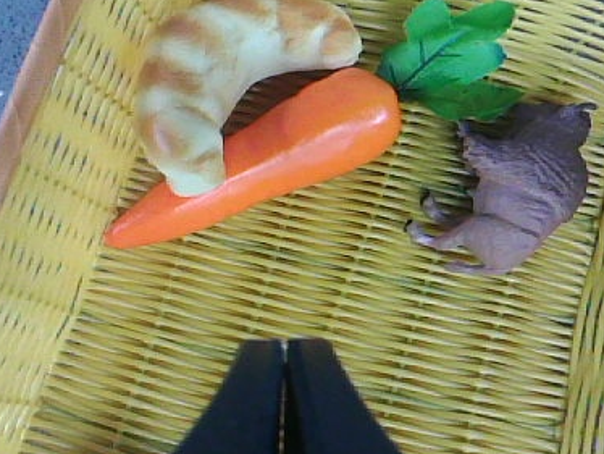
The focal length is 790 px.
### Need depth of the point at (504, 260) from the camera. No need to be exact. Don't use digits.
Thirty-four centimetres

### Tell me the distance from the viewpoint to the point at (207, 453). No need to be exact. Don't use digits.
Eight centimetres

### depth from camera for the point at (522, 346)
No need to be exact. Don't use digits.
Thirty-five centimetres

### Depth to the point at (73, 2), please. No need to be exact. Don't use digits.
Thirty-two centimetres

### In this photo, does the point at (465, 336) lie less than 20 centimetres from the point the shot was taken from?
No

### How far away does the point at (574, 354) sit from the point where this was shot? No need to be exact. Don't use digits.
Thirty-five centimetres

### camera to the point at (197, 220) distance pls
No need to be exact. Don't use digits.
Thirty-four centimetres

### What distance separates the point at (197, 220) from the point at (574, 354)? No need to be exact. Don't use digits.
Seventeen centimetres

